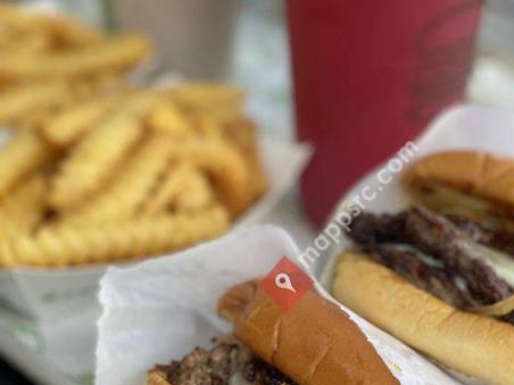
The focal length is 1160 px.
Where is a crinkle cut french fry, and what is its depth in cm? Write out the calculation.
Location: (99, 153)
Edges: (54, 206), (152, 93)
Apparent span = √((152 - 54)² + (206 - 93)²) = 150 px
Physical span ≈ 7.3 cm
Depth = focal length · physical span / apparent span = 1160 · 7.3 / 150 = 56.5 cm
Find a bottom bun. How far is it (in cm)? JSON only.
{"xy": [448, 329], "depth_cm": 43.2}
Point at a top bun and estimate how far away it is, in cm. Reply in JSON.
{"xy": [508, 186], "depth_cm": 46.4}
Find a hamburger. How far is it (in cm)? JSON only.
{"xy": [474, 269], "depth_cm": 44.1}
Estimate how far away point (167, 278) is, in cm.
44.9
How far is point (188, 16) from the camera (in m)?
0.719
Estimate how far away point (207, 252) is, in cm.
44.2
